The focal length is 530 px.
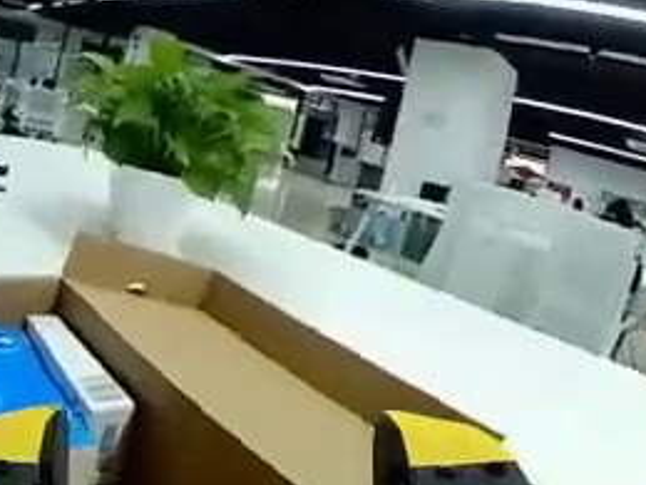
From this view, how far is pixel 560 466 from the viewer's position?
47.4cm

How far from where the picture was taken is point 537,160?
508.2cm

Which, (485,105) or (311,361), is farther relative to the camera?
(485,105)

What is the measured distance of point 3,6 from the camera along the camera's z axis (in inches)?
163.98

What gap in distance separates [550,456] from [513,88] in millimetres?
5282

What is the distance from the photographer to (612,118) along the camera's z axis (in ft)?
15.143

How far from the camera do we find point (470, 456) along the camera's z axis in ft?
0.308

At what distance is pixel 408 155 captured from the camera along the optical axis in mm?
5386

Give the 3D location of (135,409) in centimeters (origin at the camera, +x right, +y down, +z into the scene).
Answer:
(-10.5, 10.1, 28.4)

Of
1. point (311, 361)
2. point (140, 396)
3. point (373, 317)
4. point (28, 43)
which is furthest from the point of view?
point (28, 43)

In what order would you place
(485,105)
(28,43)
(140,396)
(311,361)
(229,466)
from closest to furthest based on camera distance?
(229,466) < (140,396) < (311,361) < (28,43) < (485,105)

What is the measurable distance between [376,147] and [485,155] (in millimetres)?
1164

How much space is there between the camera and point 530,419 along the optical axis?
578 mm

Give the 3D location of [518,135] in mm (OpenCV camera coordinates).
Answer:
(2086, -1042, 5179)

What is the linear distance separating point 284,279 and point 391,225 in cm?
367.1

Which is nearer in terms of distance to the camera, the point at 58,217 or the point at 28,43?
the point at 58,217

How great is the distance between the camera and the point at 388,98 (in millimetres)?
5286

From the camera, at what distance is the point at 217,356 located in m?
0.361

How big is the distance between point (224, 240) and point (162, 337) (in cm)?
72.2

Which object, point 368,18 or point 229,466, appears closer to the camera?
point 229,466

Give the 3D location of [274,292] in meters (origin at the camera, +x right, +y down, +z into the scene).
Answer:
(-0.074, 0.077, 0.813)

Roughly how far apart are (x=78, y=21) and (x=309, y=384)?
5.401 meters

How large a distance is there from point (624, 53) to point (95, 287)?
4892mm
